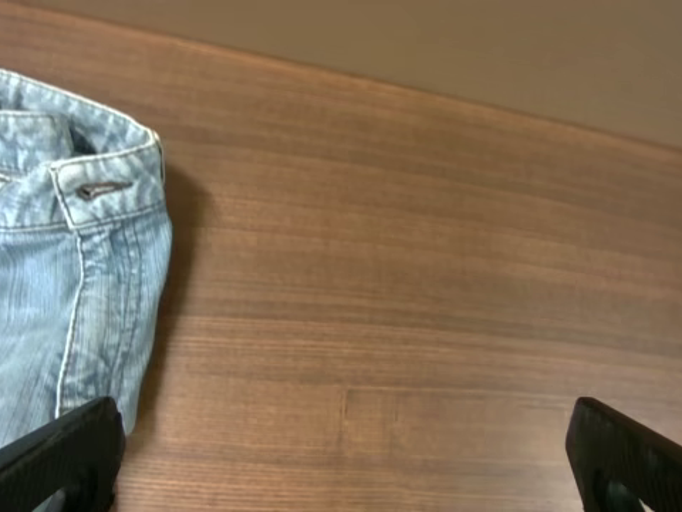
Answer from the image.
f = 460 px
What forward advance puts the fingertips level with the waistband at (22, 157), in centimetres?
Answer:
Roughly 20.5 centimetres.
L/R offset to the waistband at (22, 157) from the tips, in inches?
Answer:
Approximately 7.8 inches left.
